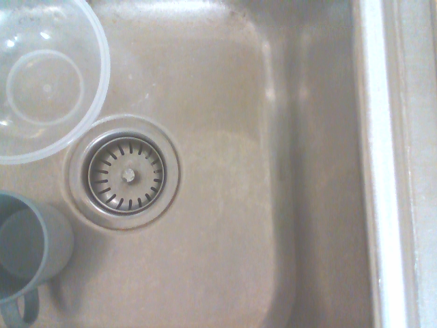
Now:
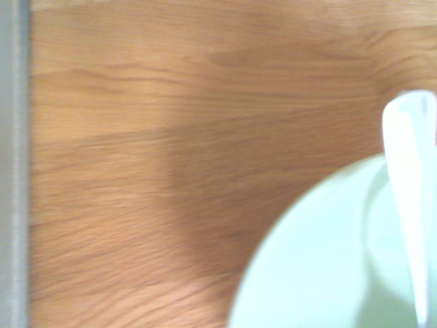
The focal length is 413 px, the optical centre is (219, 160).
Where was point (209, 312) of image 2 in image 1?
out of view
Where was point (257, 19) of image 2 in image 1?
out of view
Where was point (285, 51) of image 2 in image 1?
out of view
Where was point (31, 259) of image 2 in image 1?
out of view
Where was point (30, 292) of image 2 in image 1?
out of view
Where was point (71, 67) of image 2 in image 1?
out of view
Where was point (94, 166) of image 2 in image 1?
out of view
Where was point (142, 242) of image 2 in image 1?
out of view
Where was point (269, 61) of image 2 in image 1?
out of view
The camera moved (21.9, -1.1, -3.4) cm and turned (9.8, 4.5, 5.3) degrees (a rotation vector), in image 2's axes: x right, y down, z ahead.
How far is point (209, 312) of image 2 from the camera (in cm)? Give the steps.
Match in image 1: out of view, so can't triangulate
Estimated depth: about 24.4 cm
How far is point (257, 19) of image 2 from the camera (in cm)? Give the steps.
Match in image 1: out of view, so can't triangulate
Estimated depth: about 29.0 cm
